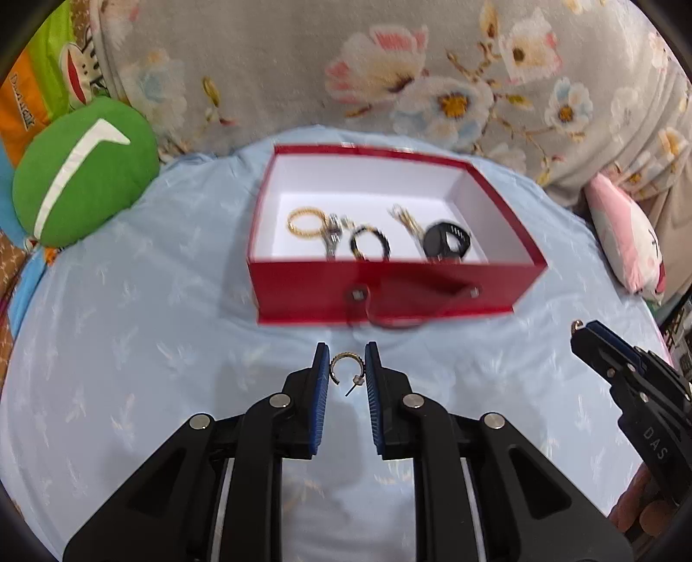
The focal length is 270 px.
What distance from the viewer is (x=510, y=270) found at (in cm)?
24.2

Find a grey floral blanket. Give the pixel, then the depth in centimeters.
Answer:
(389,77), 37.8 centimeters

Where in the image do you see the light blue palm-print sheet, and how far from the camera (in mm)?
(129, 367), 204 mm

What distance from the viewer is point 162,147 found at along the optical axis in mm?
449

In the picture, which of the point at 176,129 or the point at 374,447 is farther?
the point at 176,129

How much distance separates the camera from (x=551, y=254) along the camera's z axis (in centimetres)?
42.2

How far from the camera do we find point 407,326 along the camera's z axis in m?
0.28

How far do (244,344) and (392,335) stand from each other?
154 mm

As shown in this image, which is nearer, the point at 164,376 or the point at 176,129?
the point at 164,376

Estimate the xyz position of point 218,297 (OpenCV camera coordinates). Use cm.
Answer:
(-14.6, 1.9, 28.1)

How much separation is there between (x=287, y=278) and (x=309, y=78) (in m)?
0.40

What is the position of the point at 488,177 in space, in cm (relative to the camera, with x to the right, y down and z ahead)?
(31.5, -22.7, 49.5)

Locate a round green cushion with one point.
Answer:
(82, 172)

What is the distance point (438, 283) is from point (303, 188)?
27.9 cm

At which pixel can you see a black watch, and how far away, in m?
(446, 242), 0.325 m

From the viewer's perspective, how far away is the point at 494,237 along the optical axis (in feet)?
1.16

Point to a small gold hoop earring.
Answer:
[342, 367]

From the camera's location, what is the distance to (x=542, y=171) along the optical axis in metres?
0.52

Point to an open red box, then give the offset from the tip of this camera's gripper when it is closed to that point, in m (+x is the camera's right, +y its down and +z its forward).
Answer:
(389, 294), offset (0.042, -0.022, 0.120)

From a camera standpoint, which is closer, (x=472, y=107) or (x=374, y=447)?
(x=374, y=447)

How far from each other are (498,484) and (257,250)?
0.24 m

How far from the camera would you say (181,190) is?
399 millimetres

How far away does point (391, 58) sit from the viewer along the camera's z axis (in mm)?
341
